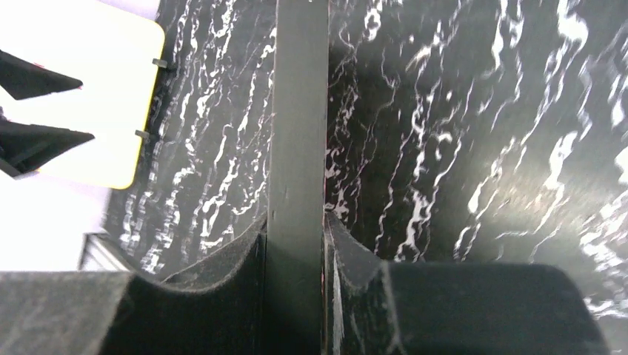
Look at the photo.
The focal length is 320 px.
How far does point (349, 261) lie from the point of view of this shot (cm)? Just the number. 8.6
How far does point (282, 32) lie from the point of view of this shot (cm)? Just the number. 12.9
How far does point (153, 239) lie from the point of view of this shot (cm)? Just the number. 64.8
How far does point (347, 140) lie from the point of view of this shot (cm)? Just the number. 42.6
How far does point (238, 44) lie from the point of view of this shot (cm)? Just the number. 56.5
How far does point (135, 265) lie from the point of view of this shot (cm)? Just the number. 67.5
